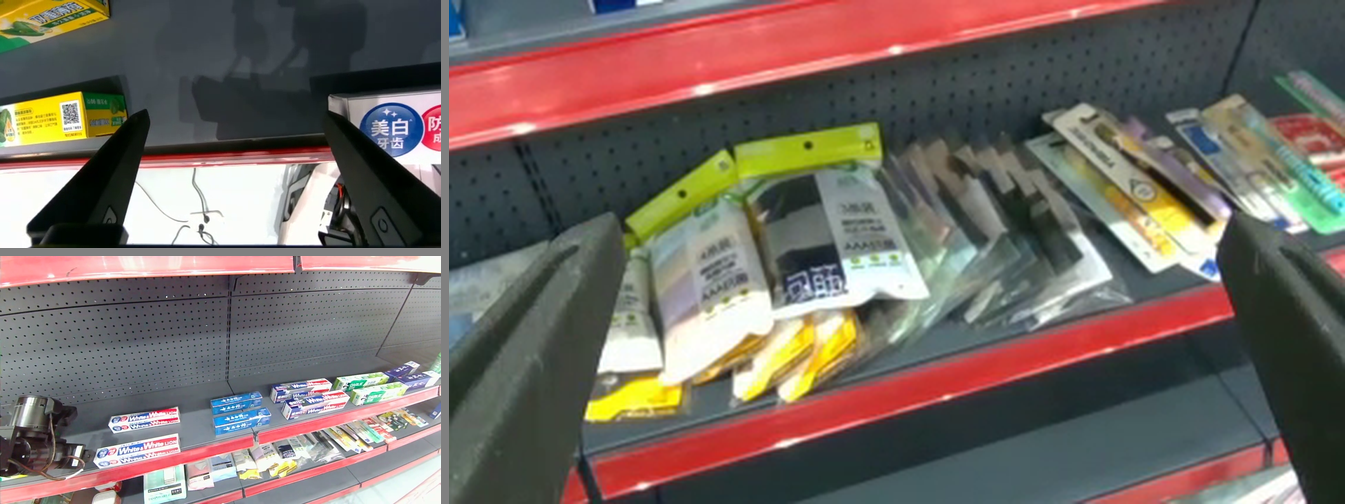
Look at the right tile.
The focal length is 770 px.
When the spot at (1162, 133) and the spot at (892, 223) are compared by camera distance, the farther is the spot at (1162, 133).
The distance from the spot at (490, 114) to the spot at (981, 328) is fifty centimetres.
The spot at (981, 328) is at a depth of seventy-eight centimetres.
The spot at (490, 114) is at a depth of forty-one centimetres.
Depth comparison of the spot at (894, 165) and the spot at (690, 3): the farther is the spot at (894, 165).
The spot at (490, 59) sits forty centimetres from the camera.
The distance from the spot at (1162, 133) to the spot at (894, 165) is thirty-seven centimetres.
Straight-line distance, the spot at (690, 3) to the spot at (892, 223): thirty-eight centimetres.
